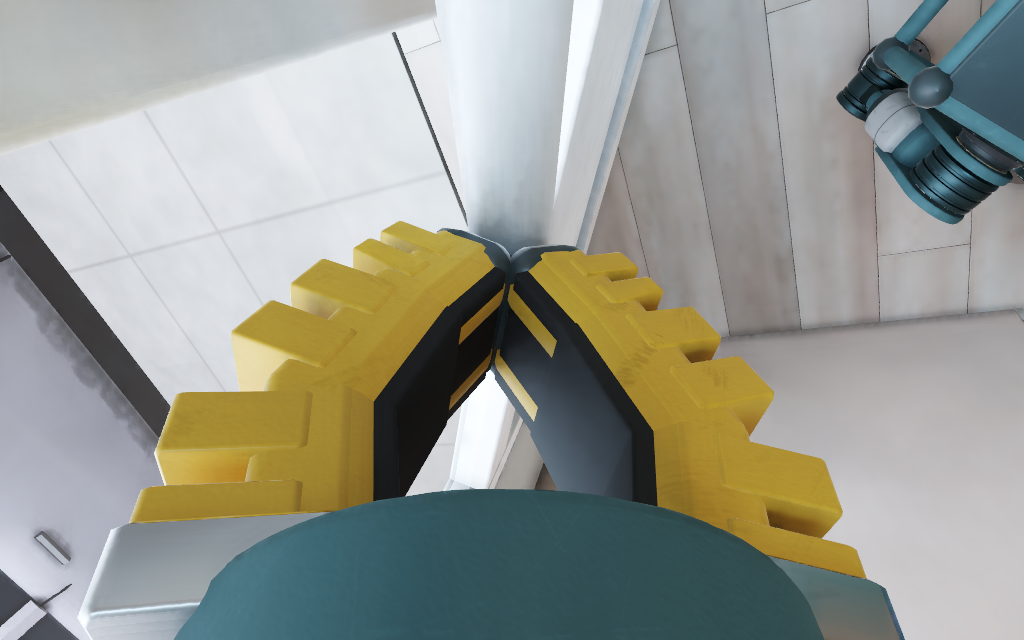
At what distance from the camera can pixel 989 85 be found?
491mm

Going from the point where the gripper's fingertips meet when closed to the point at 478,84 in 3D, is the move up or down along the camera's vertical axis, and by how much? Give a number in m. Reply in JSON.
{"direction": "up", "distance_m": 0.033}

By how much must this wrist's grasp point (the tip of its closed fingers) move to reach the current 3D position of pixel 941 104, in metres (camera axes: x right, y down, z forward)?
(0.385, -0.193, 0.392)

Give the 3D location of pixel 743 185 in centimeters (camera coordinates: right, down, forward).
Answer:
(43.6, -25.3, 107.9)

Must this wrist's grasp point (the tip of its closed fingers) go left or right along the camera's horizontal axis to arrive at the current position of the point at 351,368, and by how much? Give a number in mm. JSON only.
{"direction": "left", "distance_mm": 19}

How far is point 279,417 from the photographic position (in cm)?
6.9

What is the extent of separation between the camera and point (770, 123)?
1008 millimetres

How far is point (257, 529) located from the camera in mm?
56

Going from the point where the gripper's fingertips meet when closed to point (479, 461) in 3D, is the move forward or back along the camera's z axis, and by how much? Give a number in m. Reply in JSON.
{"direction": "forward", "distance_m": 0.665}

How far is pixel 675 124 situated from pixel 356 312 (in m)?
1.085

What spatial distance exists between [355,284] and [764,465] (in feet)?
0.215

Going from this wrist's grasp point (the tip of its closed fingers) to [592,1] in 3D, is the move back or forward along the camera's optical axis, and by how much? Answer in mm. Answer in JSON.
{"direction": "forward", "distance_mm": 322}

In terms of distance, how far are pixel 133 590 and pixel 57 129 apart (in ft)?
0.203

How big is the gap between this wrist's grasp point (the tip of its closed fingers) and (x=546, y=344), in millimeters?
17

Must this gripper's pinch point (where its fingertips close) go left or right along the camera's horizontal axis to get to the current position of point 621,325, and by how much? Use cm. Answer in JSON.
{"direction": "right", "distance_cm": 2.1}

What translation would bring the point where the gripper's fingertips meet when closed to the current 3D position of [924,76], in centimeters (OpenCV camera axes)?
(36.5, -21.5, 38.6)

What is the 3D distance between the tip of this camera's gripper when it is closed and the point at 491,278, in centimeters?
1.6

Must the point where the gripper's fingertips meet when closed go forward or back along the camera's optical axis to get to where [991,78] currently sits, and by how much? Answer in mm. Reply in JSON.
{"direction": "forward", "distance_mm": 369}

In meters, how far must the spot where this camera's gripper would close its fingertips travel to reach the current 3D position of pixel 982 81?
0.587

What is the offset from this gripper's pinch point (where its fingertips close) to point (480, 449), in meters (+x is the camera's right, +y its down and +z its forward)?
(-0.040, 0.172, 0.650)
